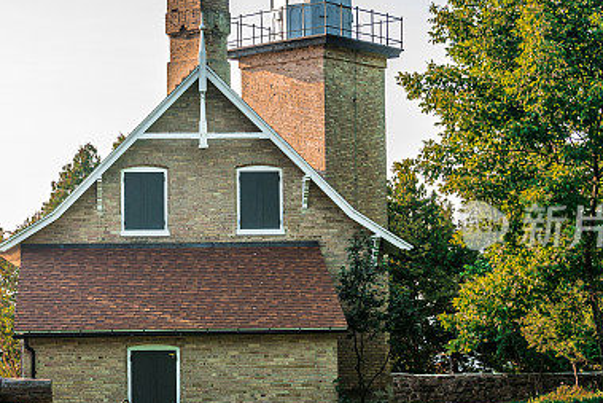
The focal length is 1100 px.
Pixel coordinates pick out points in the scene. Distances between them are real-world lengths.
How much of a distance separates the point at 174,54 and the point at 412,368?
20449mm

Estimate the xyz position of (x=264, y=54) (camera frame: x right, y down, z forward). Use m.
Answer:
(-1.13, -4.45, 33.62)

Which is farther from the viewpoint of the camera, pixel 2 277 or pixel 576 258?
pixel 2 277

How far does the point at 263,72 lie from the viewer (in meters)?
33.7

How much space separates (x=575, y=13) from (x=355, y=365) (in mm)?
10942

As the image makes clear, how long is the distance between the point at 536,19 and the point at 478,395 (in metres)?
19.5

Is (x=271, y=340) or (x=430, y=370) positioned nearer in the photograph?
(x=271, y=340)

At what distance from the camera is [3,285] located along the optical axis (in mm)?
42515

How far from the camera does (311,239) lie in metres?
28.2

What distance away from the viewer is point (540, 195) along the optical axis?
78.1 ft

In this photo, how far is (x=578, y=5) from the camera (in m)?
24.3

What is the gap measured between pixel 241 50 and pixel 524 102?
39.1 feet

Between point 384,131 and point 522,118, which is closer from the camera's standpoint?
point 522,118

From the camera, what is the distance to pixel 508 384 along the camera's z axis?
134 feet

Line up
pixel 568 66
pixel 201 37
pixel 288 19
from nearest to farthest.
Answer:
pixel 568 66
pixel 201 37
pixel 288 19

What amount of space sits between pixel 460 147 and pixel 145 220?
26.0 feet

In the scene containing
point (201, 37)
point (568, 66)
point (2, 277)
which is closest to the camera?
point (568, 66)

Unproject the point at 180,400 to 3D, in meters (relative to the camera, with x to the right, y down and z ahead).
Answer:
(-2.77, 4.57, 24.99)

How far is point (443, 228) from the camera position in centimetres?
4611

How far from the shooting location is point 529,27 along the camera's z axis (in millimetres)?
24566

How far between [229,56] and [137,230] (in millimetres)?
8791

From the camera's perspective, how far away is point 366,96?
3372 centimetres

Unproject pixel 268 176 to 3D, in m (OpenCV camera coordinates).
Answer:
(-0.86, -0.65, 28.07)
